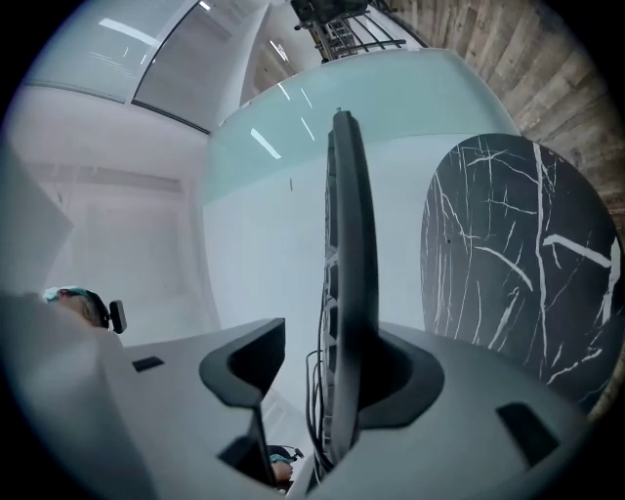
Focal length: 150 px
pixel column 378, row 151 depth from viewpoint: 647 mm
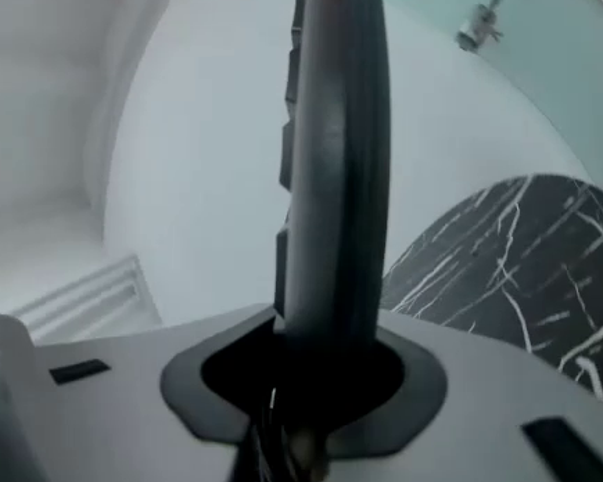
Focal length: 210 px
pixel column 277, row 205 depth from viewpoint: 852 mm
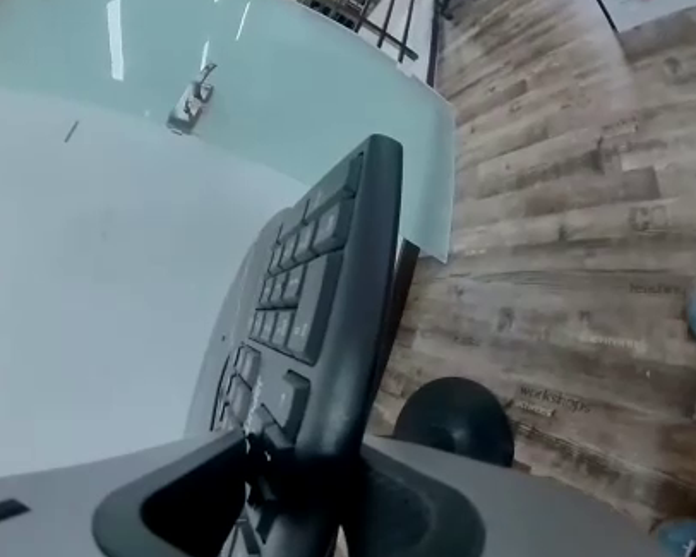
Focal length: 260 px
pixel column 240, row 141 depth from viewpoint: 647 mm
